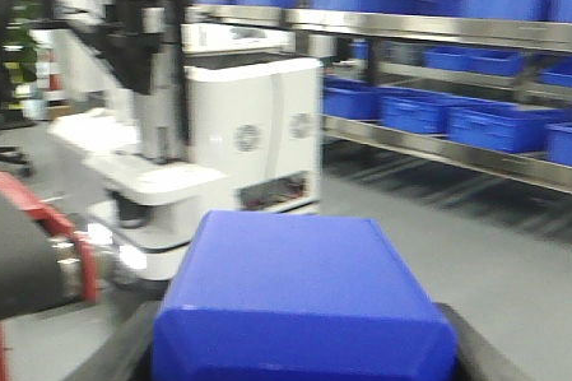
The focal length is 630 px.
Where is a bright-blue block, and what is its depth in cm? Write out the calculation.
Location: (300, 287)
Opposite edges: (152, 364), (456, 364)
Span in the image = 456 - 152 = 304 px
Physical span ≈ 4.6 cm
Depth = focal length × physical span / span in the image = 630 × 4.6 / 304 = 9.5 cm
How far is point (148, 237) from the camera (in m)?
2.013
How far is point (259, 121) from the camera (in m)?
2.042
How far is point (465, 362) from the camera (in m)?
0.098
